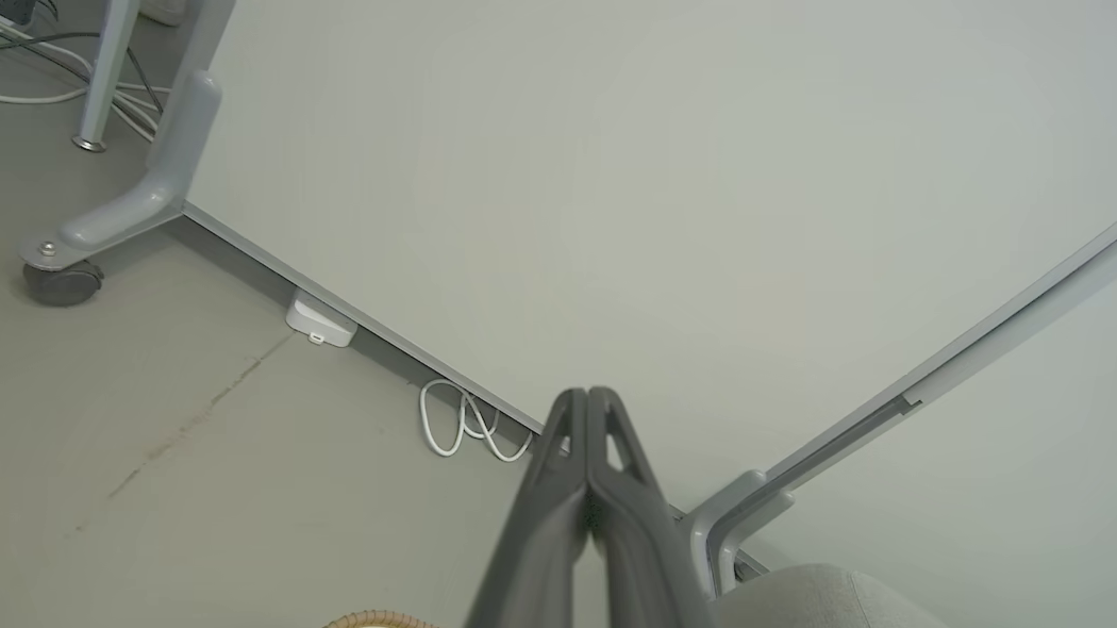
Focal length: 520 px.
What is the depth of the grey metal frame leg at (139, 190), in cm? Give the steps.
Physical size ≈ 24.7 cm
Endpoints: (58, 271), (216, 114)
Size in the image = √((216 − 58)² + (271 − 114)²) = 223 px
Depth = focal length × physical size / size in the image = 520 × 24.7 / 223 = 57.6 cm
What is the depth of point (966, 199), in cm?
64.4
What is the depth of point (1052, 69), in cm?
56.1
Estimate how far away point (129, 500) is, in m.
0.48
